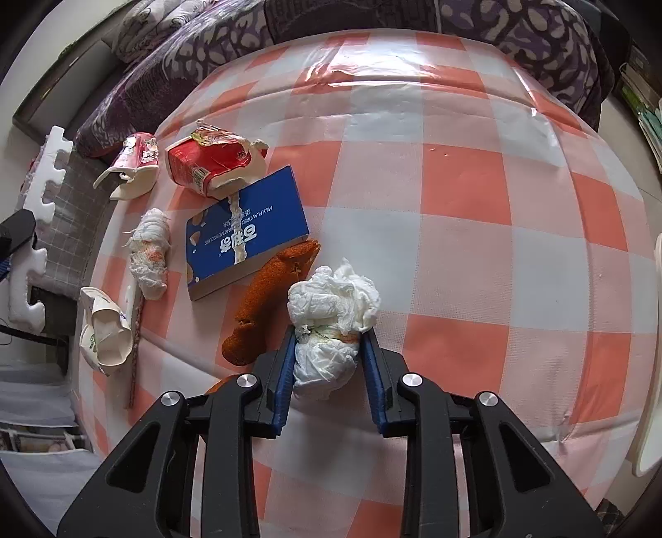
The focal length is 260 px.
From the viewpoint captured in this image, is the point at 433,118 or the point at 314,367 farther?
the point at 433,118

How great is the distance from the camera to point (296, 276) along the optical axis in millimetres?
133

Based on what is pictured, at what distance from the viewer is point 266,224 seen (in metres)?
0.143

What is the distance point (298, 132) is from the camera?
181 millimetres

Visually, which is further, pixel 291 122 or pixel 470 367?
pixel 291 122

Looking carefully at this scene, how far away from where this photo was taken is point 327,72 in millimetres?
189

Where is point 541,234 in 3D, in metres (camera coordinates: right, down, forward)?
(0.124, -0.021, 0.111)

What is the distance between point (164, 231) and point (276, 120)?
0.136m

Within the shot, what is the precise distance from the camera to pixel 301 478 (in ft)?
0.369

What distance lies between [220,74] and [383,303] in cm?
41.7

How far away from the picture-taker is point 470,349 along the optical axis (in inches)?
4.34

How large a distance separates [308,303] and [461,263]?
8.2cm

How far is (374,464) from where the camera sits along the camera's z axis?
0.106 meters

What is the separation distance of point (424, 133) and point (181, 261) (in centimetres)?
20.9

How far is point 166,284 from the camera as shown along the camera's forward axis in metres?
0.182

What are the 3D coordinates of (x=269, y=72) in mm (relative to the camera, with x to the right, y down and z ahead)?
(-72, -231, 225)

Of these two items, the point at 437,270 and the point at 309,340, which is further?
the point at 437,270
